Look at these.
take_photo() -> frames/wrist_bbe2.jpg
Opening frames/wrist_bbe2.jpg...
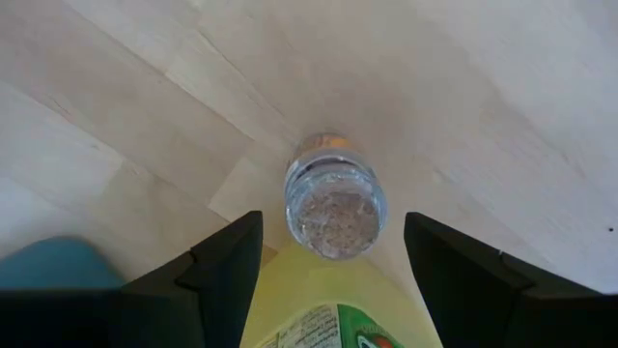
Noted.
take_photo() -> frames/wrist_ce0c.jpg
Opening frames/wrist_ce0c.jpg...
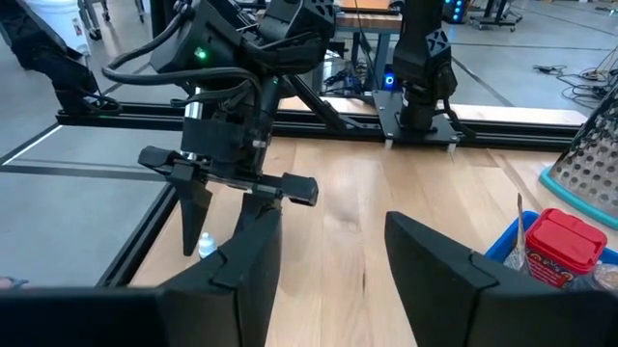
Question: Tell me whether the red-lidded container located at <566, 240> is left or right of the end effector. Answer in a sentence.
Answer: The side of the gripper that the red-lidded container located at <566, 240> is on is the right.

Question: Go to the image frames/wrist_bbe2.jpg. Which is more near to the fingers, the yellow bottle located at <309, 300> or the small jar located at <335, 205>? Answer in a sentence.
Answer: Given the yellow bottle located at <309, 300> and the small jar located at <335, 205>, the closer one to the gripper is the small jar.

